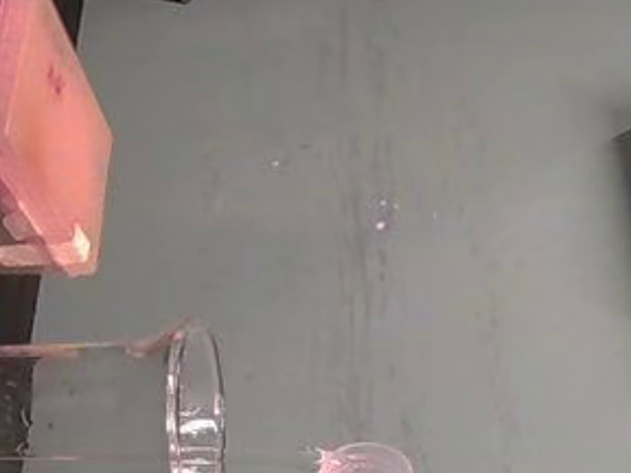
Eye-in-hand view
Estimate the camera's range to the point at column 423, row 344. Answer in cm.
Somewhere near 81 cm.
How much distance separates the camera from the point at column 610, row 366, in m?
Its depth is about 0.78 m.
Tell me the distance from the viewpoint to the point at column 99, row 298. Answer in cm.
It's about 85 cm away.
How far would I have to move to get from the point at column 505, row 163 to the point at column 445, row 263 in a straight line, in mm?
132 mm or so.
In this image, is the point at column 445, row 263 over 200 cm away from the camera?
No.
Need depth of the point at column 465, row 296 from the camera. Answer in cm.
Looks like 83 cm.
